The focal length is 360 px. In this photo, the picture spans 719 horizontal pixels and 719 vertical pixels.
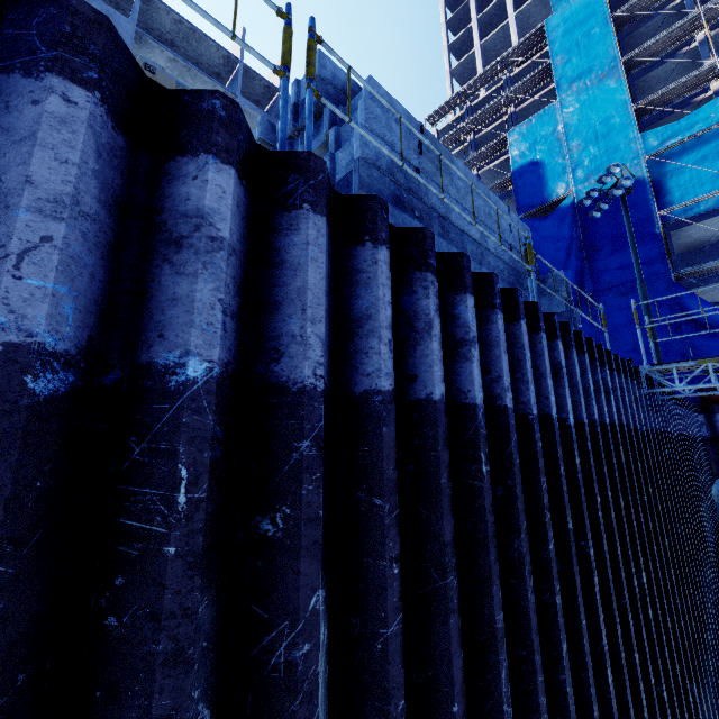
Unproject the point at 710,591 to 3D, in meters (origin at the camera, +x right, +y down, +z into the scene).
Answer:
(8.51, 5.63, 8.72)

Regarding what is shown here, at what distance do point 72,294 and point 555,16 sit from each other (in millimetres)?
41939

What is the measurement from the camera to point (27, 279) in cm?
102

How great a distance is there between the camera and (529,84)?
99.6ft

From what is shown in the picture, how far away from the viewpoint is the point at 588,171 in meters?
24.9

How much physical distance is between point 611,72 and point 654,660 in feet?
111

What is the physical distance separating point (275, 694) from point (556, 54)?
39.8 metres

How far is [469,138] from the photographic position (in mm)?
35188

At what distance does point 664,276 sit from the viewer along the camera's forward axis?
68.7 feet

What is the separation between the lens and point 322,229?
6.09 ft

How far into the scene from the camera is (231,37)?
2.10 meters

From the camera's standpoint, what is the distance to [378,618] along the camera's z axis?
1.69 meters

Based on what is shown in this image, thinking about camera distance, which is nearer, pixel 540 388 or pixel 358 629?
pixel 358 629

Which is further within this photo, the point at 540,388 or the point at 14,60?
the point at 540,388

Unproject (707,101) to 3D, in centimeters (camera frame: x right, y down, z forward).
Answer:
(2202, -1633, 2277)

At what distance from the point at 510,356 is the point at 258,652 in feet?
9.69

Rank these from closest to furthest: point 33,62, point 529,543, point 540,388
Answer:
1. point 33,62
2. point 529,543
3. point 540,388

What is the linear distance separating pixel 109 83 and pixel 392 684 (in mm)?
2715

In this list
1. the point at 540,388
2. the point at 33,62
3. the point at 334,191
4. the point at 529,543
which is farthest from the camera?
the point at 540,388

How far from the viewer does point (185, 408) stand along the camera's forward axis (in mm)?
1243

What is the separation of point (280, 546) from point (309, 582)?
0.61 feet

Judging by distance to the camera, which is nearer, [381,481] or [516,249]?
[381,481]

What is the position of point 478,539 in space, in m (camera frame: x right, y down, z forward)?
(0.79, 1.20, 2.39)
